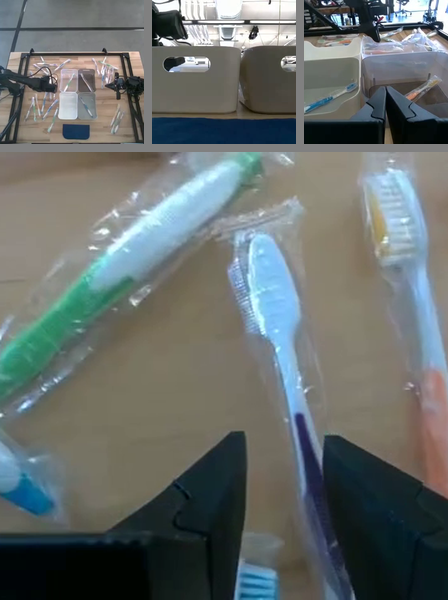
**Question:** What's the approach distance from the fingertips to the orange brush seen at (420,326), in inches?
**Answer:** 1.9 inches

**Question:** What's the approach distance from the fingertips to the green brush seen at (116,271), in inches?
**Answer:** 1.5 inches

**Question:** What's the approach distance from the fingertips to the wrapped purple brush seen at (281,365), in inches?
**Answer:** 1.3 inches

**Question:** What planar nudge makes the fingers point straight at the green brush seen at (116,271), in inches?
**Answer:** 2.1 inches to the left, 1.7 inches up

**Question:** How far laterally do the gripper fingers have to travel to be aligned with the orange brush seen at (420,326), in inches?
**Answer:** 2.0 inches to the right

